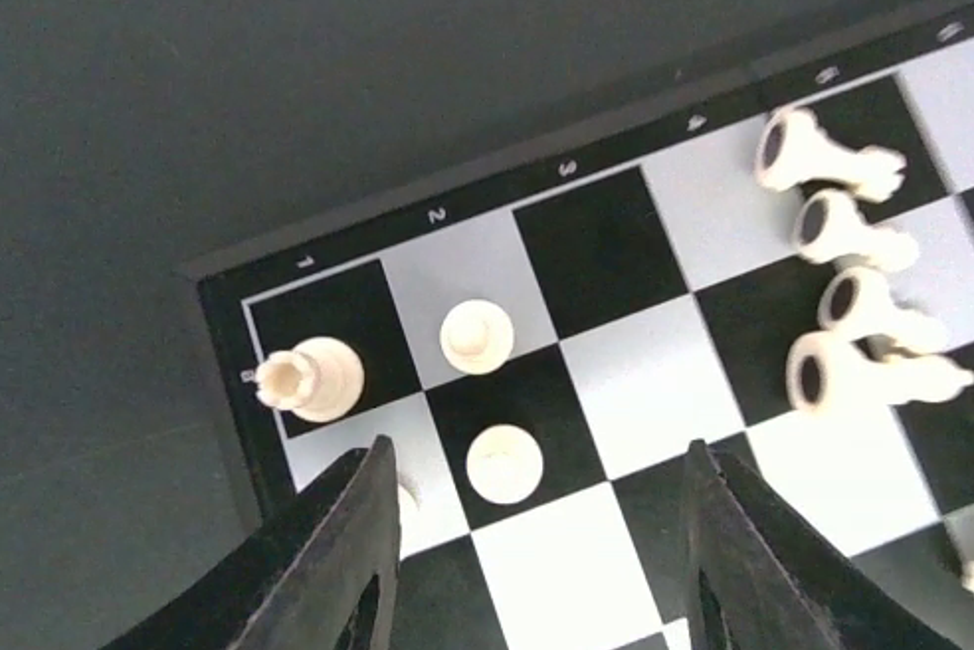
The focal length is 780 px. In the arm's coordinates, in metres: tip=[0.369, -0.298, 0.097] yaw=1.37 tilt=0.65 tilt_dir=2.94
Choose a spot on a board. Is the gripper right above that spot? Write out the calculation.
Board: at (634, 248)
Where the gripper would land: (546, 448)
Offset right in the picture ≈ 0.020 m
Offset up in the picture ≈ 0.043 m
Picture right, in the arm's axes = (cos(yaw), sin(yaw)) = (cos(1.37), sin(1.37)) = (0.199, 0.980)
Picture up, in the arm's axes = (-sin(yaw), cos(yaw)) = (-0.980, 0.199)
Move = offset right · picture right + offset up · picture up = 0.020 · (0.199, 0.980) + 0.043 · (-0.980, 0.199) = (-0.038, 0.028) m
Goal = tip + move = (0.369, -0.298) + (-0.038, 0.028) = (0.331, -0.270) m
Distance to move = √((-0.038)² + 0.028²) = 0.047 m
Lined up (within 0.02 m)? 0.047 ≥ 0.02, so no
